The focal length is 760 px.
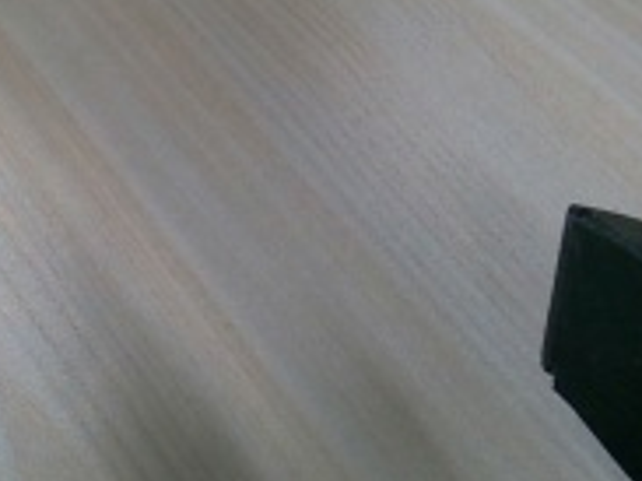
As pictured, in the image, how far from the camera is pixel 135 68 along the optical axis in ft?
0.493

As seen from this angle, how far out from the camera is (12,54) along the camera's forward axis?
14.9 cm

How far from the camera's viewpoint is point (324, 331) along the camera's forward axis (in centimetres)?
13.8

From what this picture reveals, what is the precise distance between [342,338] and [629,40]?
0.281 ft

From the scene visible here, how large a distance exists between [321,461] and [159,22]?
0.300 feet

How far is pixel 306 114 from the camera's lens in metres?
0.151

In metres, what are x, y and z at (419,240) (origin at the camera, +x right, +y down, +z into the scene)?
(0.017, 0.000, 0.145)

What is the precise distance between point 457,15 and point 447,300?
0.198ft

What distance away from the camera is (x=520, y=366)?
140mm

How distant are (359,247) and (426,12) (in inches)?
2.11

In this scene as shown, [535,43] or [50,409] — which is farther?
[535,43]

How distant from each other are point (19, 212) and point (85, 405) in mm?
39

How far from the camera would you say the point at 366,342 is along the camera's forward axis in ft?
0.453

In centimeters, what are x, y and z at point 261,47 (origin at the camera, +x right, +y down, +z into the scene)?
(-1.2, -4.0, 15.5)

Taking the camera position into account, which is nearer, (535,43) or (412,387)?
(412,387)

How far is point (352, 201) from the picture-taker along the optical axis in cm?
14.6

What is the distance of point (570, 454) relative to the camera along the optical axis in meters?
0.136

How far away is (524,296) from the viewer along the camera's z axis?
0.473 ft

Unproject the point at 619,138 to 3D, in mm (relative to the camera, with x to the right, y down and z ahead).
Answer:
(56, -20, 156)

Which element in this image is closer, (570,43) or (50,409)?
(50,409)

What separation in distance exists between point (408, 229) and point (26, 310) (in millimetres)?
72
